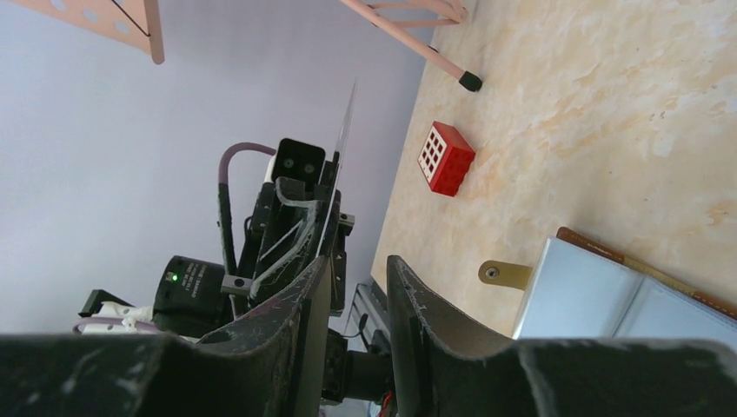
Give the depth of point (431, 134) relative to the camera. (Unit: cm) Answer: 51.8 centimetres.
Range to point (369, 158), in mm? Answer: 790 millimetres.
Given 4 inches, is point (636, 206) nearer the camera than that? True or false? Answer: False.
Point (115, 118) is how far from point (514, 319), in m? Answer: 0.740 metres.
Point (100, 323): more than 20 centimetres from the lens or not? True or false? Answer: True.
